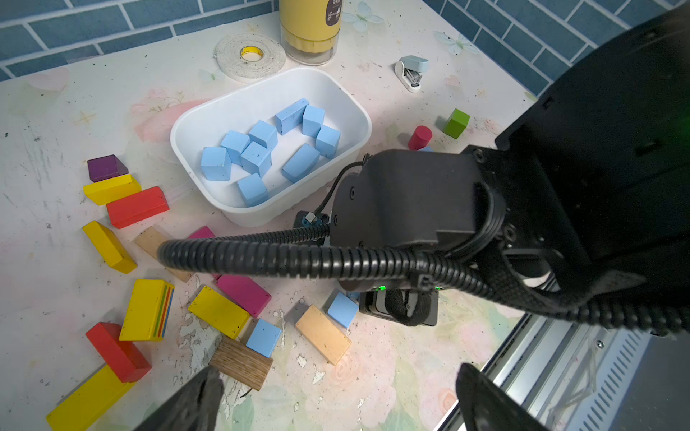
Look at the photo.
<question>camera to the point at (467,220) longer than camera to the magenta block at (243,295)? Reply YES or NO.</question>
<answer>NO.</answer>
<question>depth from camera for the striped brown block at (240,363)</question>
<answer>Approx. 0.252 m.</answer>
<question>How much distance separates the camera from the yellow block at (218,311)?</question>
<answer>Approx. 0.268 m.</answer>
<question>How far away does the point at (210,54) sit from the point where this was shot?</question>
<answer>Approx. 0.439 m.</answer>
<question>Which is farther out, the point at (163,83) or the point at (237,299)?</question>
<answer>The point at (163,83).</answer>
